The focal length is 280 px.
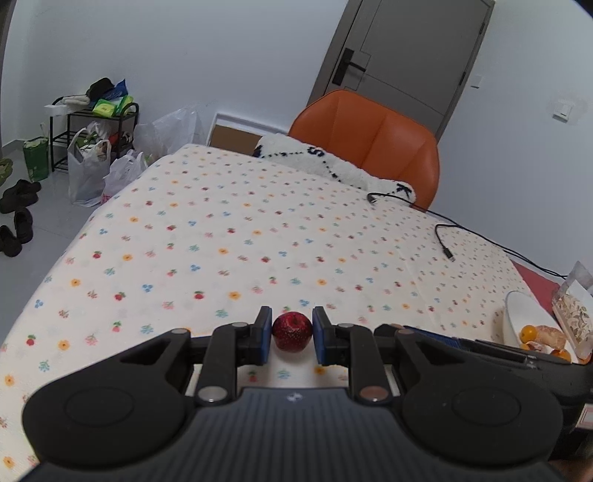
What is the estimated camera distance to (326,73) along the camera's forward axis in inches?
51.66

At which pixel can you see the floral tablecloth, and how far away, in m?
[222, 237], 0.240 m

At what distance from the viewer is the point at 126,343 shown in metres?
0.13

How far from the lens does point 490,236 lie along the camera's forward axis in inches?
41.11

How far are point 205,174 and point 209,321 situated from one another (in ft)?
0.71

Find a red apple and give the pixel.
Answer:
(292, 331)

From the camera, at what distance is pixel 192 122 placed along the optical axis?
1254mm

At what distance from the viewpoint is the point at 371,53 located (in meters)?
1.23

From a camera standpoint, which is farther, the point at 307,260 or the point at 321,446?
the point at 307,260

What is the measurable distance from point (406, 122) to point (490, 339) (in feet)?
2.41

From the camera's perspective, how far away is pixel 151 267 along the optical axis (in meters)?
0.18

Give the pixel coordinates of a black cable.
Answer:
[448,252]

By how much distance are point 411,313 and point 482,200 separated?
4.068 ft

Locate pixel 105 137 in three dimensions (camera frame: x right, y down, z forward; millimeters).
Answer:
(-1099, -643, 1231)

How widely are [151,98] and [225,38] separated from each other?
56.4cm

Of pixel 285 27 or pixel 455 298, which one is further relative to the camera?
pixel 285 27

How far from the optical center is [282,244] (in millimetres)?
263

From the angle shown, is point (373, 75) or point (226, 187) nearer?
point (226, 187)

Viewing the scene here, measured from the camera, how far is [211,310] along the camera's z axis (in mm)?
176

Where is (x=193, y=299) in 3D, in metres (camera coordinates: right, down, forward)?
(-0.069, 0.035, 0.177)
